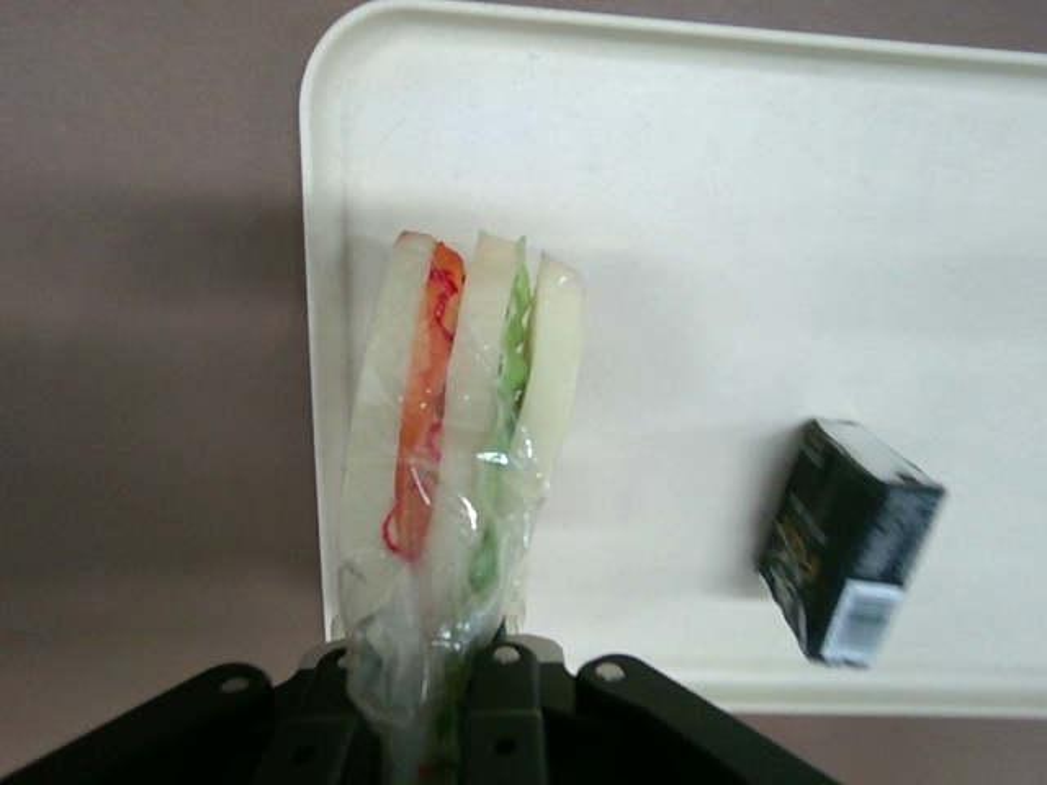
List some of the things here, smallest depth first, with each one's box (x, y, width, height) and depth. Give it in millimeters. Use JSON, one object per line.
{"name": "small black box", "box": [757, 420, 187, 246], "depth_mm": 218}
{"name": "white tray", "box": [301, 2, 746, 714], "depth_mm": 231}

